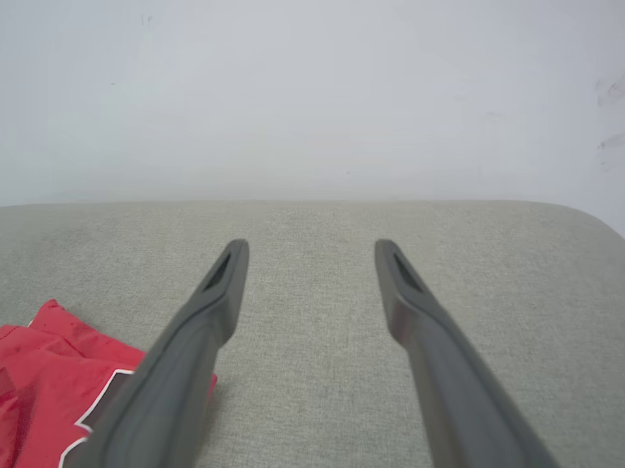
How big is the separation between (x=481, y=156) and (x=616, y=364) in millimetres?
398

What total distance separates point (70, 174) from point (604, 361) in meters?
0.93

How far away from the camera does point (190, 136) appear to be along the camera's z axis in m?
0.60

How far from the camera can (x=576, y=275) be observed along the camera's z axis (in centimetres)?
31.5

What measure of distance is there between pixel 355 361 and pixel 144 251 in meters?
0.29

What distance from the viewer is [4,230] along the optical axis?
47.3 centimetres

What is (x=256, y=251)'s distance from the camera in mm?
369

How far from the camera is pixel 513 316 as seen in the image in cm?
27.7

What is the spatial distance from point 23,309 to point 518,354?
0.47 meters

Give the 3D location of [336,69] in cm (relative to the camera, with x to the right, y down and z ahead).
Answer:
(3.7, -26.2, 50.1)

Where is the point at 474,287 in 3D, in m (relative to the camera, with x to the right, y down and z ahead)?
(0.155, 0.051, 0.305)

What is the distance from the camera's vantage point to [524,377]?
0.23 metres

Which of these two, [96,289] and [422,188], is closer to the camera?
[96,289]

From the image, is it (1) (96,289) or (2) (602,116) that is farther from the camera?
(2) (602,116)

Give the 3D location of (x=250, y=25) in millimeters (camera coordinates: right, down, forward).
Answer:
(-96, -321, 479)

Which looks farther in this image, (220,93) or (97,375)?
(220,93)

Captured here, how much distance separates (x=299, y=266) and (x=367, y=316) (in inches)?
3.68

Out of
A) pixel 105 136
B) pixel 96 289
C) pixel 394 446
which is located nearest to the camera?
pixel 394 446

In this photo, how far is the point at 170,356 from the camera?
0.07 metres

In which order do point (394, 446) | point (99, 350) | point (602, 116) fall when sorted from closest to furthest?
1. point (394, 446)
2. point (99, 350)
3. point (602, 116)

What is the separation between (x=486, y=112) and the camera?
0.51 meters

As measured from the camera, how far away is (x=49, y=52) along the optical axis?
54.3 cm

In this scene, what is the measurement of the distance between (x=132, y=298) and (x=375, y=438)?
259 millimetres
